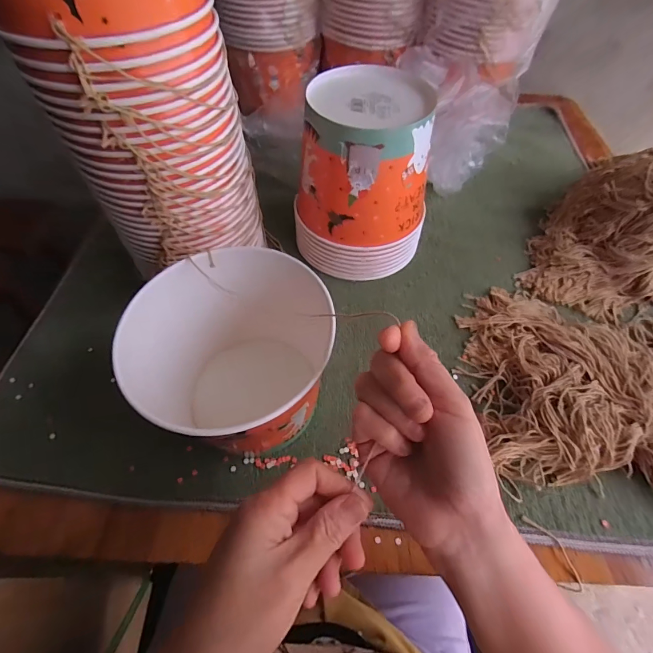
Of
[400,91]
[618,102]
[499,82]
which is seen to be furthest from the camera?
[618,102]

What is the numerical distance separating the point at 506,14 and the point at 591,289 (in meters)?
0.392

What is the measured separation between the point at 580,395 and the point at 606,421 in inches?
1.18

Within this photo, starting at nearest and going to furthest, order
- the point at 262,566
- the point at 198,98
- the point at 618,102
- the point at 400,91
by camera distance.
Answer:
the point at 262,566, the point at 198,98, the point at 400,91, the point at 618,102

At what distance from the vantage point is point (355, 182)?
0.374 metres

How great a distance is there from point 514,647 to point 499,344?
10.74 inches

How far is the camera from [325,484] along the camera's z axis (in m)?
0.223

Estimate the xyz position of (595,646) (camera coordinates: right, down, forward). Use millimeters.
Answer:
(167, 198, 228)

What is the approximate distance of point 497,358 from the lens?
1.326 feet

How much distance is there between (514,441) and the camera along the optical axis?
1.121ft

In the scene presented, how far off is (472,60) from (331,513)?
0.645 m

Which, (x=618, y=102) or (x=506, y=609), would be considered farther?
(x=618, y=102)

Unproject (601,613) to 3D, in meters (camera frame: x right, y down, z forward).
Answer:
(0.639, 0.666, 0.853)

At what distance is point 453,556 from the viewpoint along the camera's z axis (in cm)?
20.1

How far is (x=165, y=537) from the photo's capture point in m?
0.326

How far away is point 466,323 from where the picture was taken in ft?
1.433

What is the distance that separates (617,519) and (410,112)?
16.78 inches

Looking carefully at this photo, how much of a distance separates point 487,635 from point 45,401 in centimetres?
43.5

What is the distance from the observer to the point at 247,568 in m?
0.182

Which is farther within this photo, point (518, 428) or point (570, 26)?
point (570, 26)

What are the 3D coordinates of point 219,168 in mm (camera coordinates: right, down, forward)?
(-103, -152, 354)

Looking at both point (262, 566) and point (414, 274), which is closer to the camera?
point (262, 566)

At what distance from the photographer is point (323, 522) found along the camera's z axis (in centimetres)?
20.8
